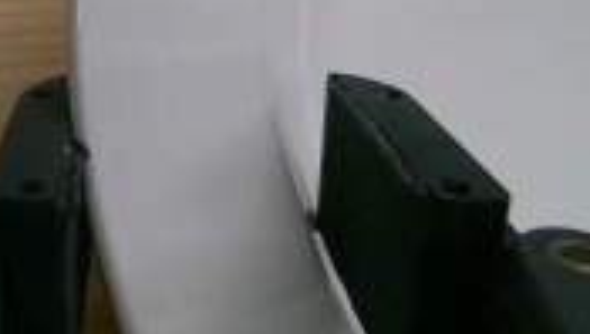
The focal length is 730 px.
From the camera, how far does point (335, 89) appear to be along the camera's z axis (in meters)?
0.095

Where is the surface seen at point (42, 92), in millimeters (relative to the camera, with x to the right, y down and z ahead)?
(-34, -10, 94)

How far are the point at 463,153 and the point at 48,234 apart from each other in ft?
0.145

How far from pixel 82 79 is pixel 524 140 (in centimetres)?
10.7

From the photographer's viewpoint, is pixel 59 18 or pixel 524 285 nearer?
pixel 524 285

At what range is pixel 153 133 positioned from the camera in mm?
89

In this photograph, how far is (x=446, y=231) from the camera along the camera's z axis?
0.075m

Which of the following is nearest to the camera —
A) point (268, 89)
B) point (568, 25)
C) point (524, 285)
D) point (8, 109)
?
point (524, 285)

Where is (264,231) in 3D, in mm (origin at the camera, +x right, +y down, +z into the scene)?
(-4, 8, 93)

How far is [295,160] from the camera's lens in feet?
0.331

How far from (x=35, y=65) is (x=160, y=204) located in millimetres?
85

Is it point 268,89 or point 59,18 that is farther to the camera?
point 59,18

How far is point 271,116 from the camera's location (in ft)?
0.318

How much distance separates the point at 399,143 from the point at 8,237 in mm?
43

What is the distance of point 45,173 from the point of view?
7.5 centimetres

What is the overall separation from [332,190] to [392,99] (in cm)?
1.4

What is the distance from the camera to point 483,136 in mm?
158

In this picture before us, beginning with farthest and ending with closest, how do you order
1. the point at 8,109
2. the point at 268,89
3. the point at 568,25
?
the point at 568,25
the point at 8,109
the point at 268,89

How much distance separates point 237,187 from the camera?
92 millimetres

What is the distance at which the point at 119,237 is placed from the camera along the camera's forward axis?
0.275 feet

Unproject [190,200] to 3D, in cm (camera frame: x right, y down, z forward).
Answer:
(-1.3, 0.4, 8.9)

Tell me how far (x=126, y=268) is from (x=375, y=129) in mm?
32

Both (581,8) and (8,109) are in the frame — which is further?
(581,8)
